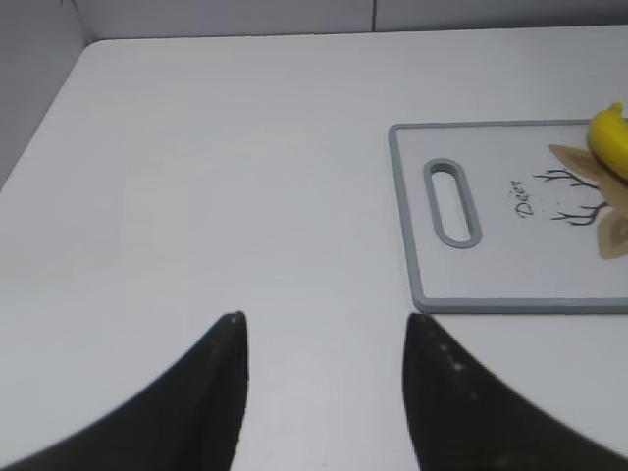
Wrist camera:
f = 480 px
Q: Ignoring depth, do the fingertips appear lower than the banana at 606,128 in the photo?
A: Yes
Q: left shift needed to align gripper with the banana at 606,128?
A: No
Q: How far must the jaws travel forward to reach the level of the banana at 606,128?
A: 35.8 centimetres
